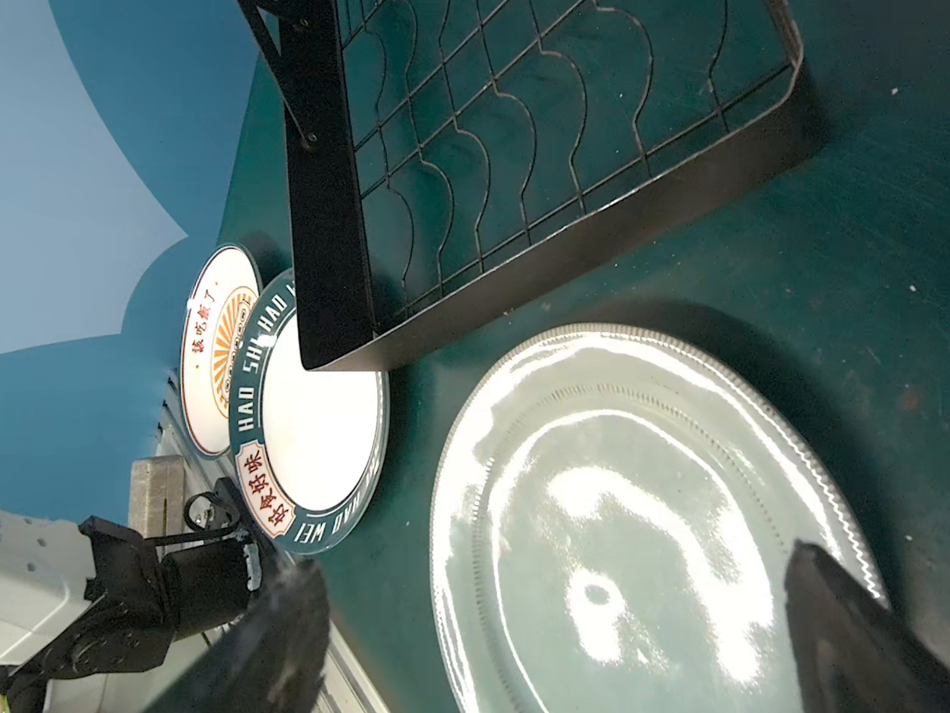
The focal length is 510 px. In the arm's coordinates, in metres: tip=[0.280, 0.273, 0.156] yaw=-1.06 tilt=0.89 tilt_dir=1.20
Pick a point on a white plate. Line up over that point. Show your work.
White plate: pixel (632, 493)
Where the gripper would land: (751, 477)
Error right in the picture ≈ -0.056 m
Error up in the picture ≈ -0.012 m
Picture right, in the arm's axes = (cos(yaw), sin(yaw)) = (cos(-1.06), sin(-1.06)) = (0.489, -0.872)
Picture up, in the arm's axes = (-sin(yaw), cos(yaw)) = (0.872, 0.489)
Move = error right · picture right + error up · picture up = -0.056 · (0.489, -0.872) + (-0.012) · (0.872, 0.489) = (-0.038, 0.043) m
Goal = tip + move = (0.280, 0.273) + (-0.038, 0.043) = (0.242, 0.316) m
Length of the move = √((-0.038)² + 0.043²) = 0.057 m
Lined up to begin with (within 0.02 m)? 0.057 ≥ 0.02, so no
